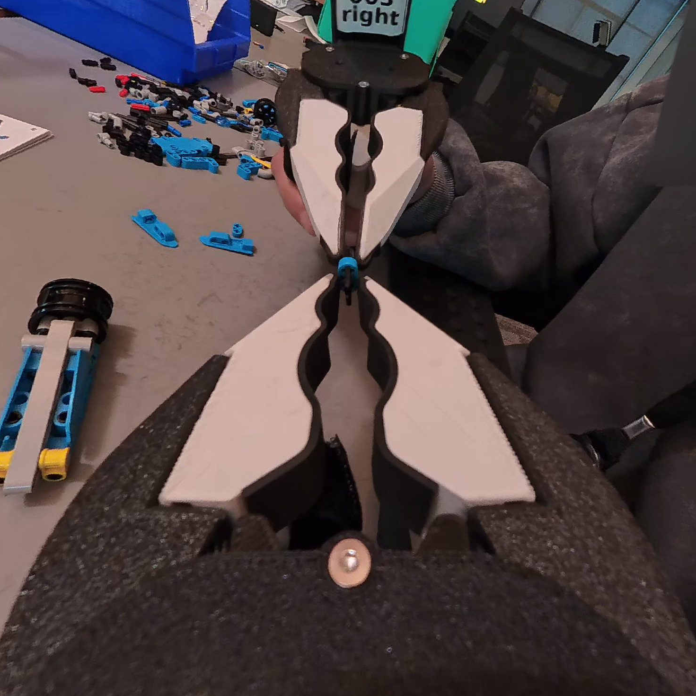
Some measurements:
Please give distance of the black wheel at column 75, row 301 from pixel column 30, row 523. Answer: 9.2 cm
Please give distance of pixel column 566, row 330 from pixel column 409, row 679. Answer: 30.6 cm
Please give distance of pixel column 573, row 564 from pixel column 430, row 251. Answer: 30.1 cm
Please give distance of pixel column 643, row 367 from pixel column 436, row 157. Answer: 21.6 cm
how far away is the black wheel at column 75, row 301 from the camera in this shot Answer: 18.0 cm
